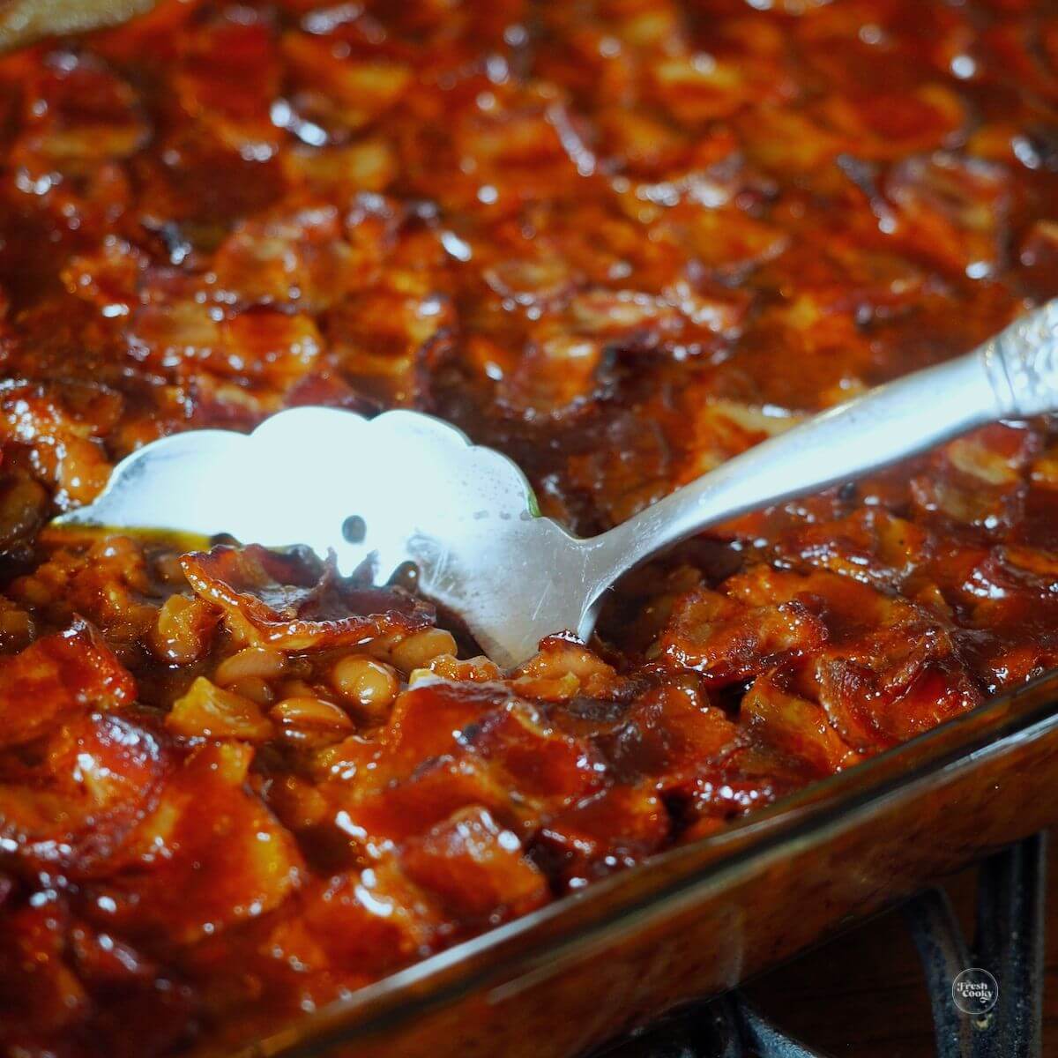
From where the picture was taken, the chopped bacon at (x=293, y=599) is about 29.5 cm away.
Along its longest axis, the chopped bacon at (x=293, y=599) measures 3.8 cm.
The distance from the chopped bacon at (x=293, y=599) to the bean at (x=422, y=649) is 2.2 cm.
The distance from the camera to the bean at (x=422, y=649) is 29.4 cm.
